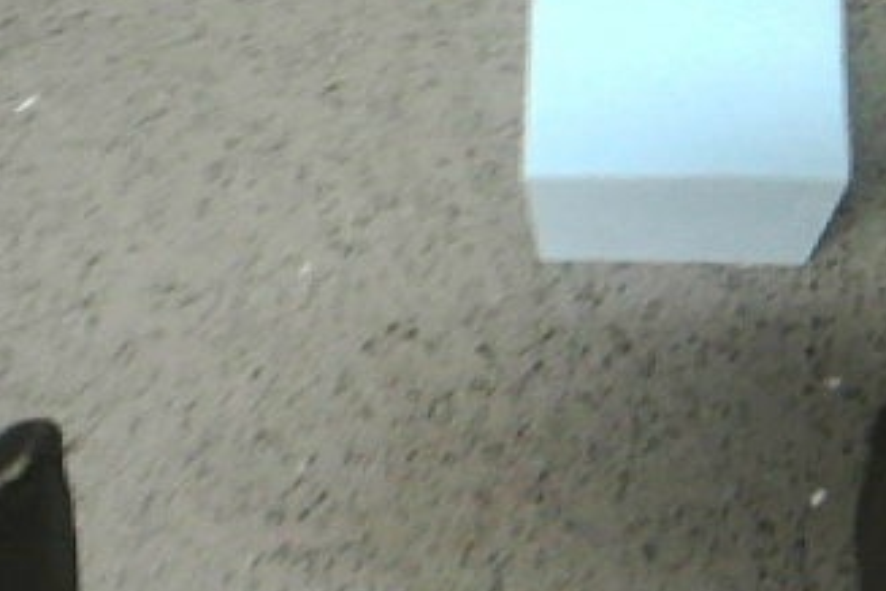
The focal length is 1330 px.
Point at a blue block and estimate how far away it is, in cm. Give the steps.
Position in the image: (686, 50)
Endpoints: (529, 79), (844, 79)
Size in the image = 844 − 529 = 315 px
True size ≈ 5.9 cm
Distance = focal length × true size / size in the image = 1330 × 5.9 / 315 = 24.9 cm
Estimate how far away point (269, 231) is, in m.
0.315
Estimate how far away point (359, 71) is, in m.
0.326
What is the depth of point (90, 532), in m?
0.295
